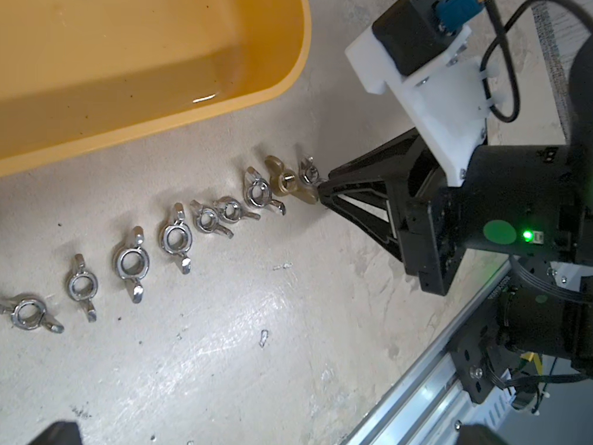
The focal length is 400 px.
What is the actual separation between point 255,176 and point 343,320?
0.135 meters

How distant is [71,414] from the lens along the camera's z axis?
210mm

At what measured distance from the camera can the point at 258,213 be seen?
0.930 feet

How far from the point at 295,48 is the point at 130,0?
0.104m

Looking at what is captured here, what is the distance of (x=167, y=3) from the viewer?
9.71 inches

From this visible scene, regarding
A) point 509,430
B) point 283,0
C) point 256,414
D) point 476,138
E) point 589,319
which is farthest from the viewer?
point 509,430

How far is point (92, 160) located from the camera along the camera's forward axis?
0.727 ft

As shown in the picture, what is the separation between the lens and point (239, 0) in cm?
27.1

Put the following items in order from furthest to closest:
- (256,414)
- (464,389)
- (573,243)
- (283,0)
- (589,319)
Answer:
(464,389) → (589,319) → (256,414) → (283,0) → (573,243)

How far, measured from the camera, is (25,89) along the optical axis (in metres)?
0.201

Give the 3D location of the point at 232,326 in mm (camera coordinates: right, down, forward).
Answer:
(-45, 66, 268)

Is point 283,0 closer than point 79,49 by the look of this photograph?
No

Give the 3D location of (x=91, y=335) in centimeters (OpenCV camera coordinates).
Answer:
(-11.7, 6.0, 21.8)

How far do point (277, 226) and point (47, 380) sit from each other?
0.545 feet

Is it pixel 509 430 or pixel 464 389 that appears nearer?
pixel 464 389

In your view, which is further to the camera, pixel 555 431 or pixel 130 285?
pixel 555 431

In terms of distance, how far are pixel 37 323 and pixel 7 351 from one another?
0.018 metres

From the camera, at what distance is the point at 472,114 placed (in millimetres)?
218

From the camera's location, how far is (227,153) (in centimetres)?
27.1

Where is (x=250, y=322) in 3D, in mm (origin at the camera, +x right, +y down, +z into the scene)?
(-34, 65, 276)

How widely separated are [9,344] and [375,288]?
26.3 centimetres

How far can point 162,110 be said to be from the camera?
24.1cm

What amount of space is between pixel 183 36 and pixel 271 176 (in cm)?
10.5
